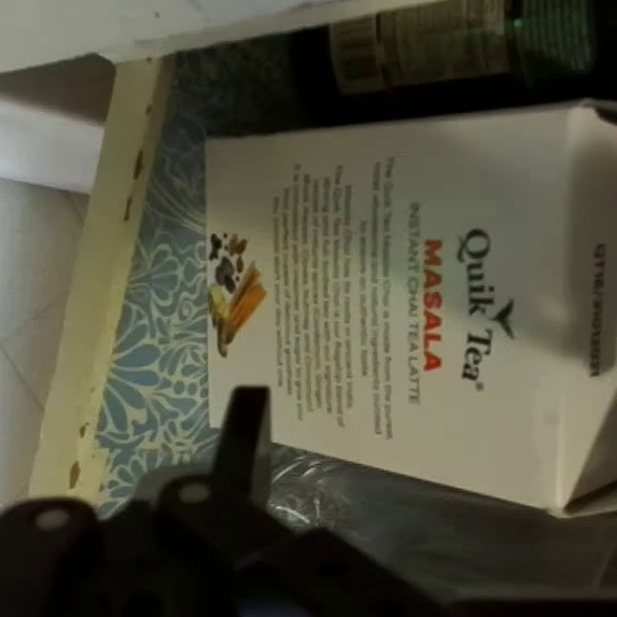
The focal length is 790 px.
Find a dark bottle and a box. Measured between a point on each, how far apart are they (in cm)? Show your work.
Dark bottle: pixel (465, 39), depth ≈ 23.1 cm
Box: pixel (377, 297), depth ≈ 21.1 cm
Offset in the image plane ≈ 8.1 cm
Depth offset = 23.1 - 21.1 = 2.0 cm
Straight-line distance = sqrt(offset in the image plane^2 + depth offset^2) = sqrt(8.1^2 + 2.0^2) = 8.3 cm
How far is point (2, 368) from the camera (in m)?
0.592
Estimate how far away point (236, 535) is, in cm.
10.4
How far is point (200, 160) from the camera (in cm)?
25.2
